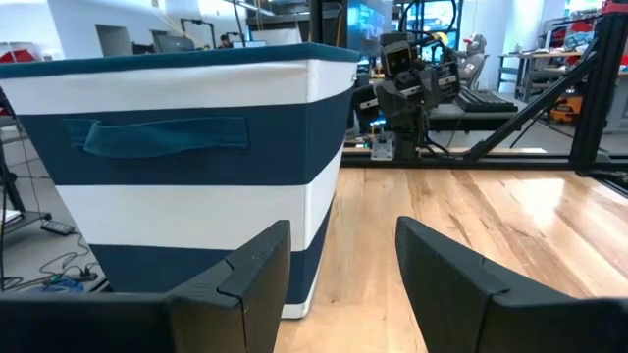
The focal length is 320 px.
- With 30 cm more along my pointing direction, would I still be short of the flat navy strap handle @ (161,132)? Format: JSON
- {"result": false}
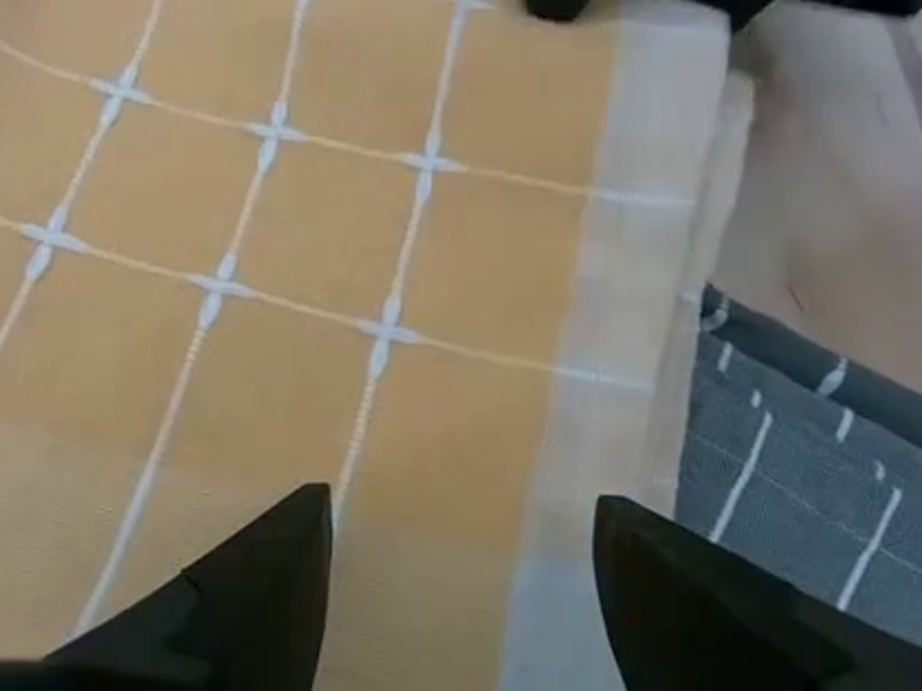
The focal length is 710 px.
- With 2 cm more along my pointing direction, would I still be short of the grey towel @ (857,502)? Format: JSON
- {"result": true}
